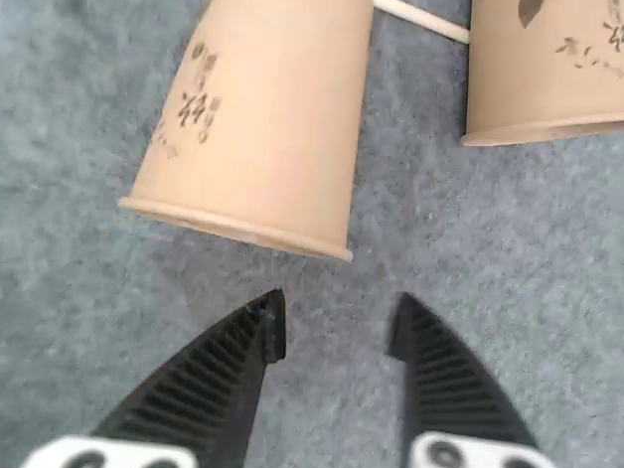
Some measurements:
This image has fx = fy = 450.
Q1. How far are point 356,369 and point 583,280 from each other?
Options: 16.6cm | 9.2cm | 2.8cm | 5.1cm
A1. 16.6cm

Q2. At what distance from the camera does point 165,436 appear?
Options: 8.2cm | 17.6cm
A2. 8.2cm

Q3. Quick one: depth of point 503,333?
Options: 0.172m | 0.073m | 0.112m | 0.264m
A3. 0.264m

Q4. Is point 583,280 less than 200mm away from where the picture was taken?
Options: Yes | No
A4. No

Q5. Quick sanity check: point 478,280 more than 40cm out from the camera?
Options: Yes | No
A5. No

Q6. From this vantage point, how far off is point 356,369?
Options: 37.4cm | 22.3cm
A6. 22.3cm

